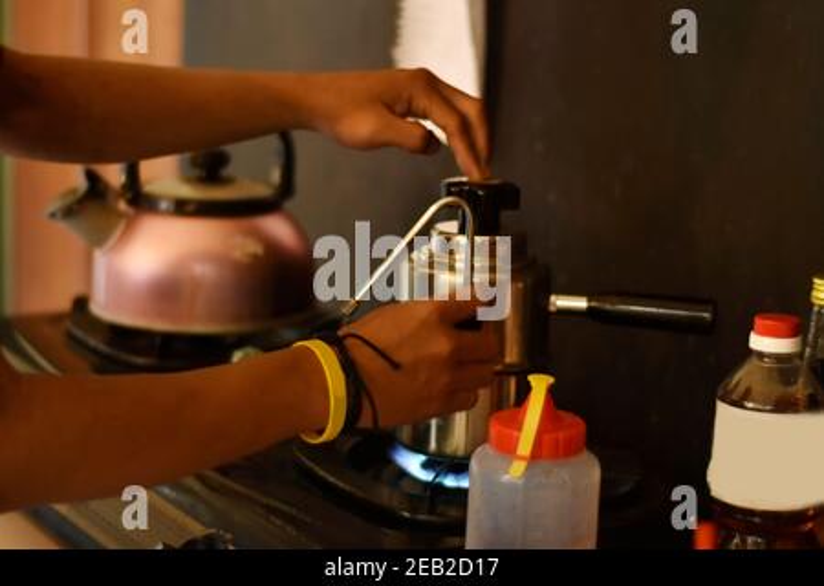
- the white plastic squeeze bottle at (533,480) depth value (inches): 44
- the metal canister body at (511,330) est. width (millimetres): 105
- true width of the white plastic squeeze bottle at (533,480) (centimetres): 8
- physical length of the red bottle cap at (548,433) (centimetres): 6
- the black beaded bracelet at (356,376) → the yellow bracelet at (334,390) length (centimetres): 2
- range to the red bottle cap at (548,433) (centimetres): 110
